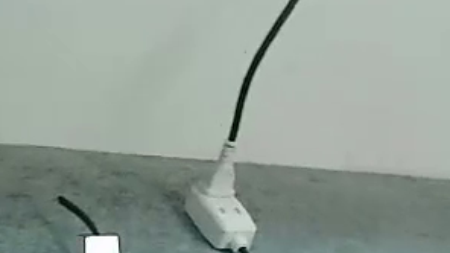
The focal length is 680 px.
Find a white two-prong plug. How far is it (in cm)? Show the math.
Pixel: (213, 208)
Edges: (185, 208), (235, 195)
Apparent size = √((235 − 185)² + (208 − 195)²) = 52 px
Real size ≈ 3.6 cm
Depth = focal length × real size ÷ apparent size = 680 × 3.6 ÷ 52 = 47.1 cm
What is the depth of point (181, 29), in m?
0.50
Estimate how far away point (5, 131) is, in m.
0.51
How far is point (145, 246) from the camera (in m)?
0.44
